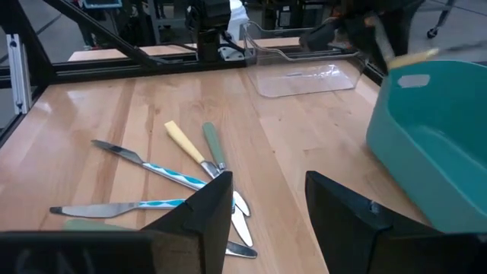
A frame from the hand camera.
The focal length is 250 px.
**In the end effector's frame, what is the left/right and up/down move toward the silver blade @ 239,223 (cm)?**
It's 1.7 cm left and 13.7 cm down in the gripper's frame.

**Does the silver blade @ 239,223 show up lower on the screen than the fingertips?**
Yes.

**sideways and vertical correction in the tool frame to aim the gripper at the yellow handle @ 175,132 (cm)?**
Go 12.2 cm left and 7.3 cm down.

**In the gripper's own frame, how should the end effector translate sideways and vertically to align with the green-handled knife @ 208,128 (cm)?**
It's 7.1 cm left and 7.3 cm down.

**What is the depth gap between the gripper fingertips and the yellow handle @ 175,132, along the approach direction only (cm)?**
About 27.4 cm.

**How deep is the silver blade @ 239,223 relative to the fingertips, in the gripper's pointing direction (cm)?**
Roughly 13.6 cm ahead of the tips.

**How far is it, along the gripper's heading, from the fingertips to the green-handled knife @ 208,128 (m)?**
Roughly 0.292 m ahead of the tips.

